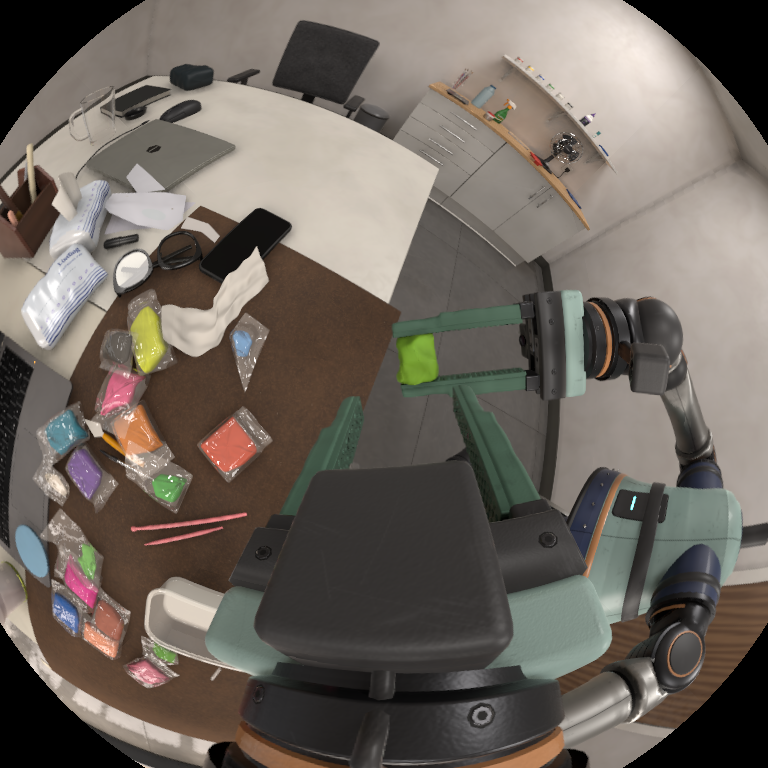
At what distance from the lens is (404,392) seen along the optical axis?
0.213 meters

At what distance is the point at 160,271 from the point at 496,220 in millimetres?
2219

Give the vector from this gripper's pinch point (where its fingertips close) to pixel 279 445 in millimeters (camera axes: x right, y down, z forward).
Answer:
(-139, 61, 135)

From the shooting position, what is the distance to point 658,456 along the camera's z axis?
95.7cm

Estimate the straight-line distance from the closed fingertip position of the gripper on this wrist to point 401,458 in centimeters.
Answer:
109.5

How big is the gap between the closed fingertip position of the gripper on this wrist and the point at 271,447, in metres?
0.206

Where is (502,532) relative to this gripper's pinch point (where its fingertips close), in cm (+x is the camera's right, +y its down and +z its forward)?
(1.3, 2.2, -11.6)

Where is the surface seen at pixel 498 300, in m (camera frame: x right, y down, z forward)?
(0.861, -0.628, 1.862)

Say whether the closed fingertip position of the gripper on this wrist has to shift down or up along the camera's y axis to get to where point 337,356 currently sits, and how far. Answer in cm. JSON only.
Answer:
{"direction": "up", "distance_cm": 4.9}

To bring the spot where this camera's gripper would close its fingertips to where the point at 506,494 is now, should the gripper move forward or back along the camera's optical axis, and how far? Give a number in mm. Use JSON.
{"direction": "back", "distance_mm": 93}

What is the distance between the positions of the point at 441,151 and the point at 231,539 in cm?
217.6

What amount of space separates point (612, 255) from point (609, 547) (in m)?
2.593

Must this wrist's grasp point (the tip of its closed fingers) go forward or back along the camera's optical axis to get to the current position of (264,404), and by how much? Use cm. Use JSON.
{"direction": "forward", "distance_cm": 13.7}

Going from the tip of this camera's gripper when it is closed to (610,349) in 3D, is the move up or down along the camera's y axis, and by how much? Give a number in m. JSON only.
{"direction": "up", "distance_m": 0.037}

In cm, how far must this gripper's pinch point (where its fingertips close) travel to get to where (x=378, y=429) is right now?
104.1

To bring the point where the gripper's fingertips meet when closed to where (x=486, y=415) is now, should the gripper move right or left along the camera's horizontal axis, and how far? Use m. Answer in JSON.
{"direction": "right", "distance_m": 0.034}

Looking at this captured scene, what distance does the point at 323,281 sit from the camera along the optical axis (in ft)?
1.237

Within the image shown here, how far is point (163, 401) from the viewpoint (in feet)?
0.806

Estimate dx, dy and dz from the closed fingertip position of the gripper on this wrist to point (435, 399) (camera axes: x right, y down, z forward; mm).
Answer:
(248, 67, 1204)

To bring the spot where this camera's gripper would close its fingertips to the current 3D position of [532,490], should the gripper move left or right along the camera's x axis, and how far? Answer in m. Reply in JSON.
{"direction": "right", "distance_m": 0.033}
